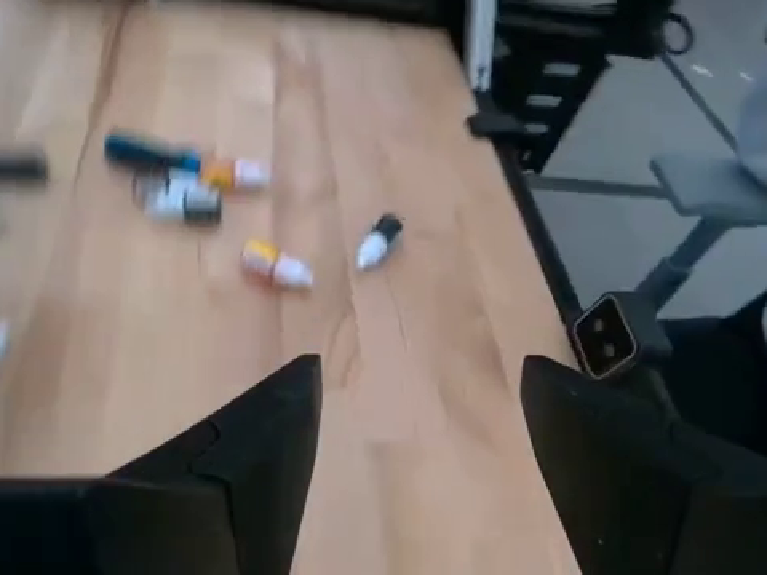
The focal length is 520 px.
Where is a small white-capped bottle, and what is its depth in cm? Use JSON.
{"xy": [269, 264], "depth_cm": 32.8}
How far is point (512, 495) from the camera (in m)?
0.288
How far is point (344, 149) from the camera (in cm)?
43.4
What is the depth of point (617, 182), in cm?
166.2
